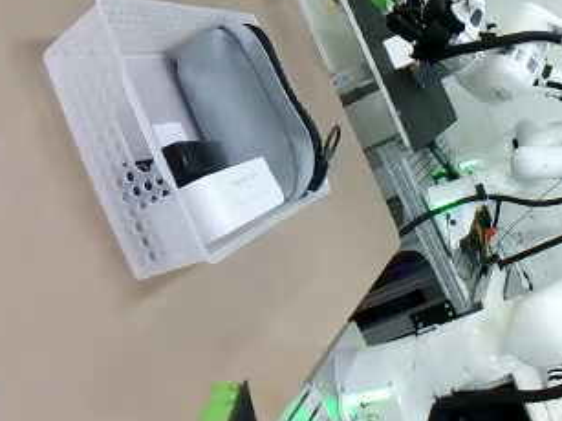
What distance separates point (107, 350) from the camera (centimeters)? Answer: 44.8
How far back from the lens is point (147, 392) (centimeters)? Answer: 46.6
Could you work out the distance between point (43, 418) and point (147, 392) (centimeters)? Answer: 10.3
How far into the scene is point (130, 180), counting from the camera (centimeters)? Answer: 48.1
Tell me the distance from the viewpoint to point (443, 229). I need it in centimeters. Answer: 231.9
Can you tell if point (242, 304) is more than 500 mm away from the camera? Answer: yes
